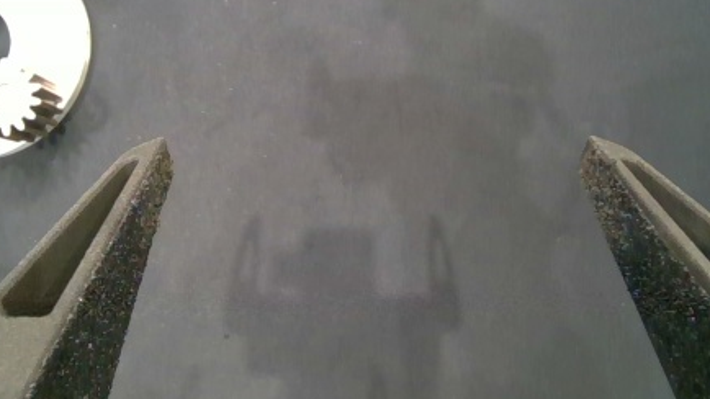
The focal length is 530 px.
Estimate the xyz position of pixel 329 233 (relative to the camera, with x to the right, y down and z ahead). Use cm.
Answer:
(-1.5, 1.9, 31.0)

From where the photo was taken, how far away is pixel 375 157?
31.3 cm

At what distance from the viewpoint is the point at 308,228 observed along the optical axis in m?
0.310

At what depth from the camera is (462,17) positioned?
0.319 metres

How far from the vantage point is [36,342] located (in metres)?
0.072

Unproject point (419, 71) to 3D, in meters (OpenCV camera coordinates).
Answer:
(0.038, -0.077, 0.316)

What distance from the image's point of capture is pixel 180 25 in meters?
0.311

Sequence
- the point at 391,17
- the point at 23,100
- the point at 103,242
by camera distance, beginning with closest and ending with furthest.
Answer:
the point at 103,242
the point at 23,100
the point at 391,17

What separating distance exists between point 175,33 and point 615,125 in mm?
268

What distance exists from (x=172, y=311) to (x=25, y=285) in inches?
9.25

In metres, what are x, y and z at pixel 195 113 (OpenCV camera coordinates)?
(-0.095, -0.051, 0.309)

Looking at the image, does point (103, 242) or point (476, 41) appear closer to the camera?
point (103, 242)

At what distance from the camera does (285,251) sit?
0.308 meters

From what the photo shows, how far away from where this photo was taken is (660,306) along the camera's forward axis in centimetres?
9.7

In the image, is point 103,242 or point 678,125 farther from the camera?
point 678,125

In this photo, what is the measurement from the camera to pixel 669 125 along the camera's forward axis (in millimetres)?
322

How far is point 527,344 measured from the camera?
31.2 centimetres

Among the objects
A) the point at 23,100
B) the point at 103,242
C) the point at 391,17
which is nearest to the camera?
the point at 103,242

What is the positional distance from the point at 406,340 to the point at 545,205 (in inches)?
4.45

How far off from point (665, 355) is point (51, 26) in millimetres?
335

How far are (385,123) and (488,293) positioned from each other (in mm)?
115

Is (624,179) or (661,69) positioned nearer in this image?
(624,179)

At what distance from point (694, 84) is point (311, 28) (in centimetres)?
23.1
